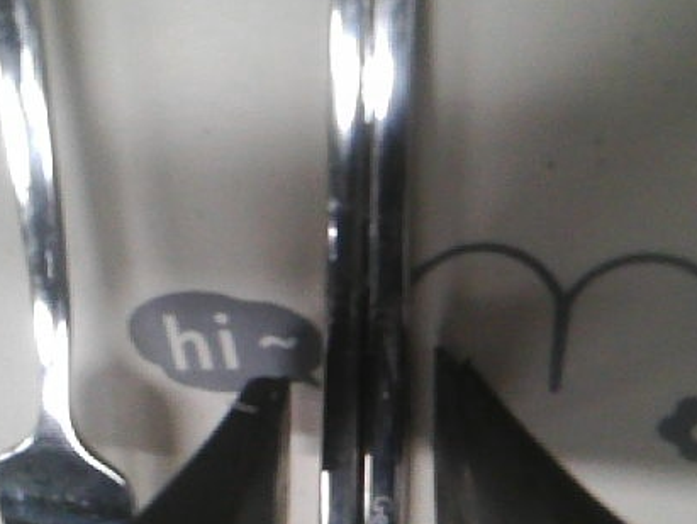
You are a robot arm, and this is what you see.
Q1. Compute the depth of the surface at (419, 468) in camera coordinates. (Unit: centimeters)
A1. 13.6 cm

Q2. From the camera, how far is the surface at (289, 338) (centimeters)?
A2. 13.0 cm

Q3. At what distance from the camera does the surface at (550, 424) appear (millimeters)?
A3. 127 mm

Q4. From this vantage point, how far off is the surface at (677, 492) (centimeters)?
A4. 12.8 cm

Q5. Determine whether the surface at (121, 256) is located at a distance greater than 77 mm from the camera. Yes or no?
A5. yes

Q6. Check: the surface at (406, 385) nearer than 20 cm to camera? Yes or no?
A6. yes

